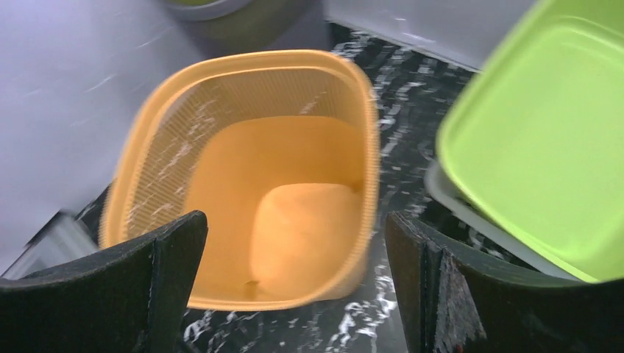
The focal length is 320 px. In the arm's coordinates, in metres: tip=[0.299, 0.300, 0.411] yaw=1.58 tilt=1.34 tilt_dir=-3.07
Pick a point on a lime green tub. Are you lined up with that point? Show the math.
Lime green tub: pixel (531, 132)
Going straight down, the gripper lands at: (362, 299)
Error right in the picture: about 0.261 m
Error up in the picture: about 0.202 m
Picture right, in the arm's axes = (cos(yaw), sin(yaw)) = (cos(1.58), sin(1.58)) = (-0.009, 1.000)
Picture up, in the arm's axes = (-sin(yaw), cos(yaw)) = (-1.000, -0.009)
Move = error right * picture right + error up * picture up = 0.261 * (-0.009, 1.000) + 0.202 * (-1.000, -0.009) = (-0.204, 0.259) m
Goal = tip + move = (0.299, 0.300) + (-0.204, 0.259) = (0.095, 0.559) m
Length of the move = sqrt((-0.204)^2 + 0.259^2) = 0.330 m
Lined up (within 0.02 m)? 0.330 >= 0.02, so no
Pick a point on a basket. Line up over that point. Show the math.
Basket: pixel (228, 107)
Going straight down, the gripper lands at: (362, 299)
Error right in the picture: about -0.130 m
Error up in the picture: about 0.207 m
Picture right, in the arm's axes = (cos(yaw), sin(yaw)) = (cos(1.58), sin(1.58)) = (-0.009, 1.000)
Picture up, in the arm's axes = (-sin(yaw), cos(yaw)) = (-1.000, -0.009)
Move = error right * picture right + error up * picture up = -0.130 * (-0.009, 1.000) + 0.207 * (-1.000, -0.009) = (-0.206, -0.132) m
Goal = tip + move = (0.299, 0.300) + (-0.206, -0.132) = (0.093, 0.168) m
Length of the move = sqrt((-0.206)^2 + (-0.132)^2) = 0.245 m
Lined up to begin with (within 0.02 m)? 0.245 >= 0.02, so no
